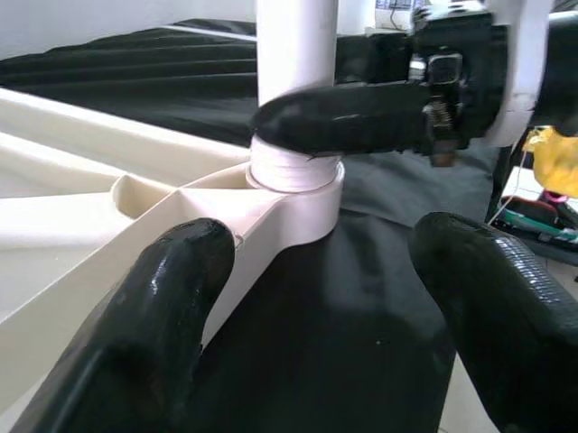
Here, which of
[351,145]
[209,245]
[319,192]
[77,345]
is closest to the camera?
[77,345]

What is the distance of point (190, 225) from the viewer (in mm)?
94

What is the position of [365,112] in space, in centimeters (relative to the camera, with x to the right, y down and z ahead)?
(2.7, -4.0, 14.1)

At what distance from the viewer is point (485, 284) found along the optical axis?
2.69 inches

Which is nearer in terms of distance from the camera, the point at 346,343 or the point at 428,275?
the point at 428,275

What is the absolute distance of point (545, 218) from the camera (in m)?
0.883

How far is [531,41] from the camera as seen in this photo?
13.0cm

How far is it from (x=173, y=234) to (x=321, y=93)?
0.092m

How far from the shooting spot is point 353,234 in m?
0.247

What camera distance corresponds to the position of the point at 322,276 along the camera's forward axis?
21.6 centimetres

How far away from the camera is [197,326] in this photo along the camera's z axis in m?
0.072

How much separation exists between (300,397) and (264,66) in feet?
0.494

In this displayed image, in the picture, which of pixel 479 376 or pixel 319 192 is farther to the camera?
pixel 319 192

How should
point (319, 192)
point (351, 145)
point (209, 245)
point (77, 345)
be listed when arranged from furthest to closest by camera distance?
point (319, 192)
point (351, 145)
point (209, 245)
point (77, 345)

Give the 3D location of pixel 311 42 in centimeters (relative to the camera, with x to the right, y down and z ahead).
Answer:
(0.7, -7.5, 16.0)

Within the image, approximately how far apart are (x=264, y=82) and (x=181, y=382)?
0.146 meters

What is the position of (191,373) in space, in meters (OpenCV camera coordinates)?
(-0.020, 0.030, 0.070)

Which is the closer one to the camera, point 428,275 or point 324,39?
point 428,275

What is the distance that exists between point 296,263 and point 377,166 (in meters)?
0.132

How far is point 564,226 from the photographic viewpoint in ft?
2.845

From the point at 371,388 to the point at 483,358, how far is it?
0.105 meters

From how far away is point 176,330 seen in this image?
0.064 metres

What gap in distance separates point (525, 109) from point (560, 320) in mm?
110
